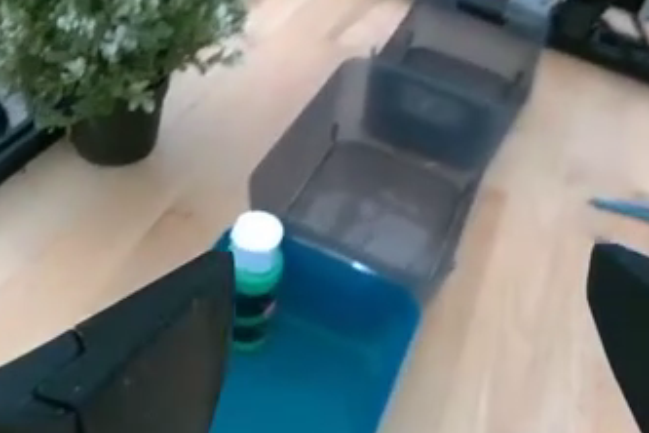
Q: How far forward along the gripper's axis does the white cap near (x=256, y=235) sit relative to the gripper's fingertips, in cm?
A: 20.6 centimetres
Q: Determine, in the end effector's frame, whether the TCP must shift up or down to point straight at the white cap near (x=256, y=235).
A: down
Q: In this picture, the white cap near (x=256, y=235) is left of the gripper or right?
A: left
